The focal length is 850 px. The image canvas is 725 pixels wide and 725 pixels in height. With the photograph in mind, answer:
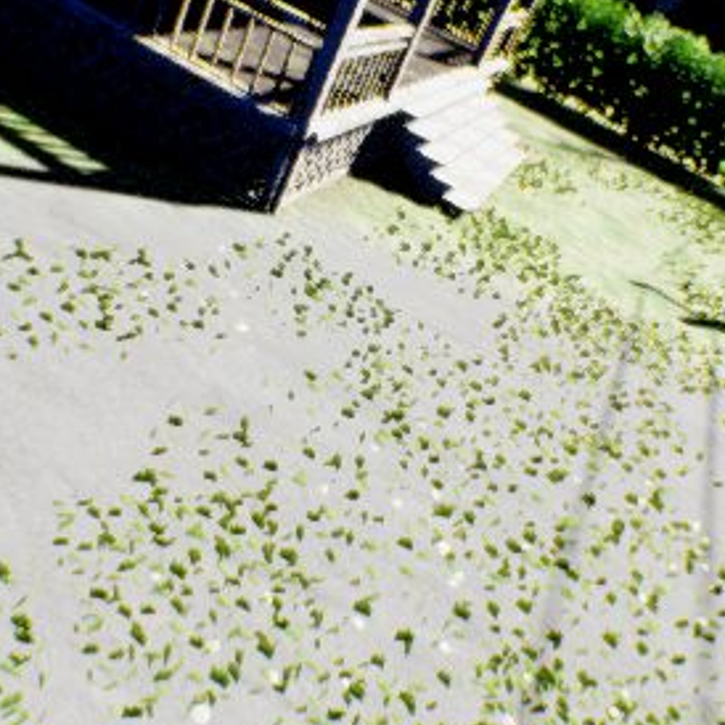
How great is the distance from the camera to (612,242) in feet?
44.4

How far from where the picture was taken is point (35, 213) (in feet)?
23.9

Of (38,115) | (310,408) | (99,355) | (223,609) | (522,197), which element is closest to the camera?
(223,609)

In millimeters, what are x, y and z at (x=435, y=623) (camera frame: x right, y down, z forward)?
(451, 1597, 5483)

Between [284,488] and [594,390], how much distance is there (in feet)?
14.2

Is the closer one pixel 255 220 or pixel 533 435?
pixel 533 435

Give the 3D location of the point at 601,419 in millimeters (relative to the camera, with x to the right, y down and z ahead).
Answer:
(2374, 528, 8545)

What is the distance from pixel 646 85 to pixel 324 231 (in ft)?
45.2

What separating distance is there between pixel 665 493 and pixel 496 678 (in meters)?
3.29

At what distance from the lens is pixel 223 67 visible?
940 centimetres

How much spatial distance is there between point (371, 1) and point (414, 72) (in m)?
4.77

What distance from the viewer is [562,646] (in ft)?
19.0

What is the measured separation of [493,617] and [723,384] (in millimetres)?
6107

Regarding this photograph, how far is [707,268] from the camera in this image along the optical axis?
14.5 meters

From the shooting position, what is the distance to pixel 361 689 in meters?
4.79

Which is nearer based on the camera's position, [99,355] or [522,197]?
[99,355]

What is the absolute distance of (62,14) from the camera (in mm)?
9137

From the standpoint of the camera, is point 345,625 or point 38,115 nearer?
point 345,625

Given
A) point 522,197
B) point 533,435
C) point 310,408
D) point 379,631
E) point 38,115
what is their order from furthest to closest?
point 522,197 → point 38,115 → point 533,435 → point 310,408 → point 379,631

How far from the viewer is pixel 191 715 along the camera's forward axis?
171 inches

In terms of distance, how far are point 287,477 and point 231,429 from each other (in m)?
0.54

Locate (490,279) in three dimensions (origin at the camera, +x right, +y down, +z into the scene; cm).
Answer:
(156, -105, 1025)

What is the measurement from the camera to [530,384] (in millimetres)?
8507
